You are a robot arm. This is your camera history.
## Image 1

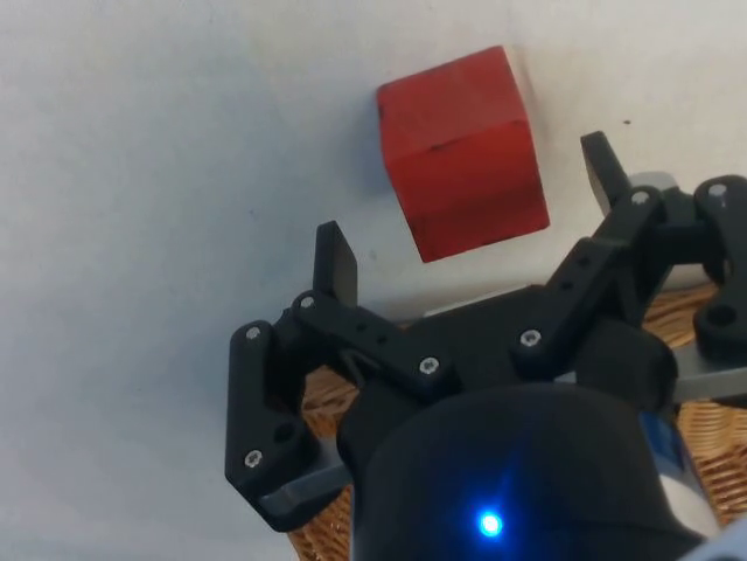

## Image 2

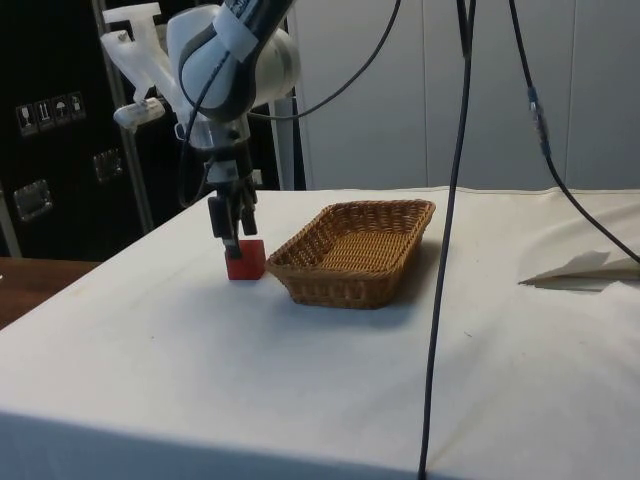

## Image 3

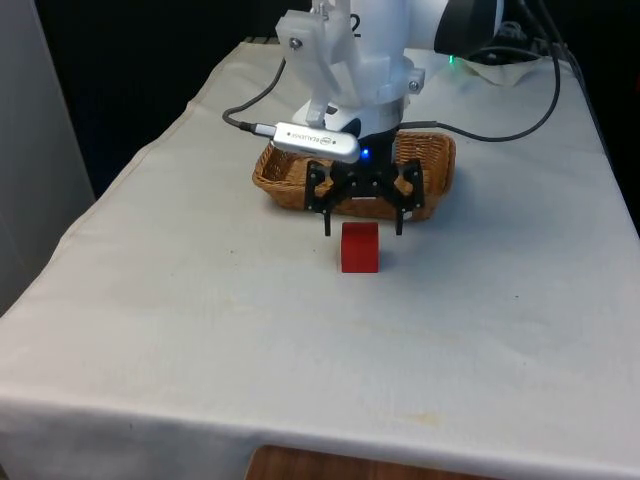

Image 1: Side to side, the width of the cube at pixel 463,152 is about 1.9 inches.
